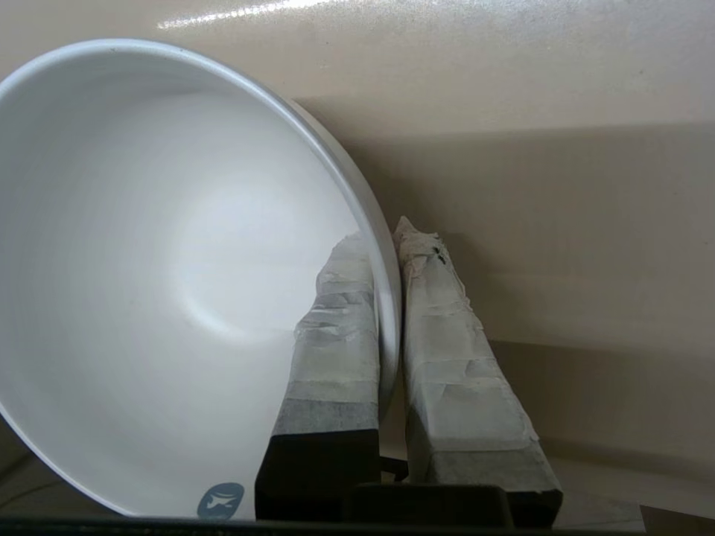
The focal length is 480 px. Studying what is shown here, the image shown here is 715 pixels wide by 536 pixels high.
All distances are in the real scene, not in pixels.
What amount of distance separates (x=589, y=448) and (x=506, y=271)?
0.211ft

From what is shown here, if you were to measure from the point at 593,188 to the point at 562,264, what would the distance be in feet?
0.07

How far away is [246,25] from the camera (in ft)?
0.48

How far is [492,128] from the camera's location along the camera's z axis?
0.433 feet

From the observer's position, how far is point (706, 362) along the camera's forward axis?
5.29 inches

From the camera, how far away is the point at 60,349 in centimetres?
14.5

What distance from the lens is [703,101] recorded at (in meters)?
0.12

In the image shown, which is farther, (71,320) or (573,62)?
(71,320)

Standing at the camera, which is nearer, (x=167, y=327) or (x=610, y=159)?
(x=610, y=159)

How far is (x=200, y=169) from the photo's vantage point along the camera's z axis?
152mm

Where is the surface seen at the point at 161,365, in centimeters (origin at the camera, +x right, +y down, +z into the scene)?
(-6.5, 3.2, 15.9)

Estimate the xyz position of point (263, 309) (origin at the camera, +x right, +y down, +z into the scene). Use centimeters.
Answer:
(-3.3, 1.5, 16.9)

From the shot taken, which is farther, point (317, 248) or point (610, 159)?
point (317, 248)

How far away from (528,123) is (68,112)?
12.0 cm

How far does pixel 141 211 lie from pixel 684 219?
15.8cm

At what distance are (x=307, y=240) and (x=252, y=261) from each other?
0.074 feet

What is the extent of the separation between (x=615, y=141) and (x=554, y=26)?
0.03m

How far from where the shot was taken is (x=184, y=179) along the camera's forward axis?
0.15m

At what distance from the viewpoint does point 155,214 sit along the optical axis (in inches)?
6.23

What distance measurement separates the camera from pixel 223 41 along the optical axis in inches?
5.96

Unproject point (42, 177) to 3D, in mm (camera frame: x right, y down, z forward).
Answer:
(-88, -25, 132)
